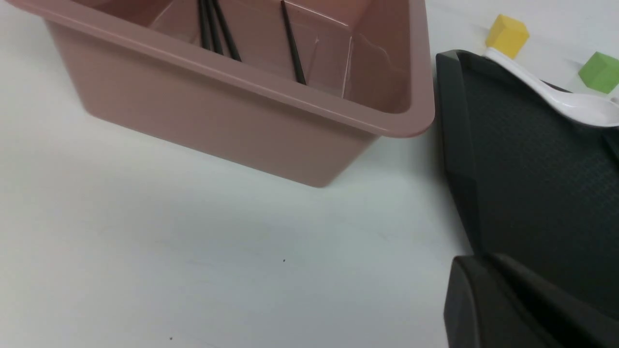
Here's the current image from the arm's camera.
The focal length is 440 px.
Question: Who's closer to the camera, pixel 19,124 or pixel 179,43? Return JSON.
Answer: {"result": "pixel 179,43"}

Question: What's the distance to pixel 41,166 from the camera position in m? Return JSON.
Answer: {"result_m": 0.234}

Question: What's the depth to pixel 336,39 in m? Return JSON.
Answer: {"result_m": 0.429}

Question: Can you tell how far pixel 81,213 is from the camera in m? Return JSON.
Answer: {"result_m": 0.224}

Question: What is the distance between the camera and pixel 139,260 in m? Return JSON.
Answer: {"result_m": 0.217}

